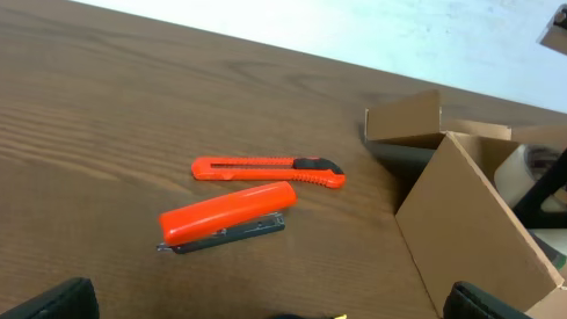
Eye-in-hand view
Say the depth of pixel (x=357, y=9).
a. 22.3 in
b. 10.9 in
a
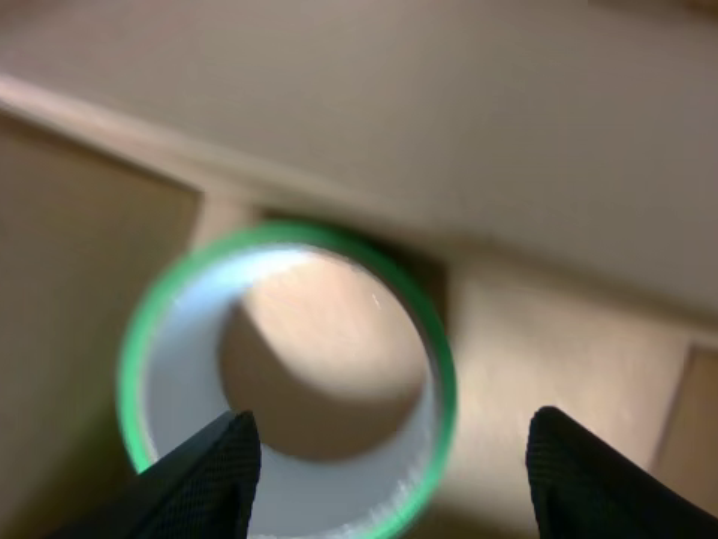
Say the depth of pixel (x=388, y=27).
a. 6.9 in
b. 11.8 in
a
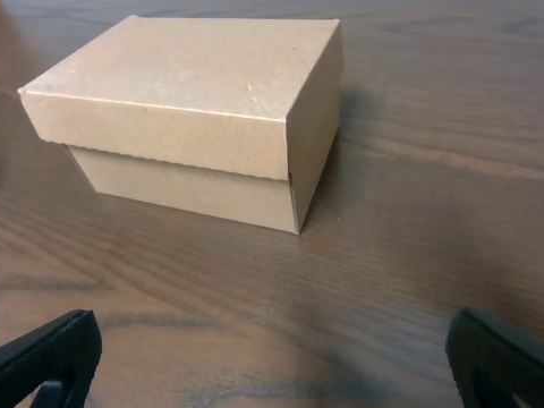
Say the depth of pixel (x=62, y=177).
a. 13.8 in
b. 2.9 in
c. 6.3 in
a
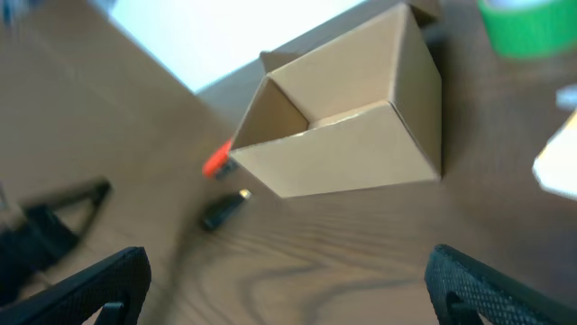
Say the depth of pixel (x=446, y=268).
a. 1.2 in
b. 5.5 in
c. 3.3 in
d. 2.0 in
c
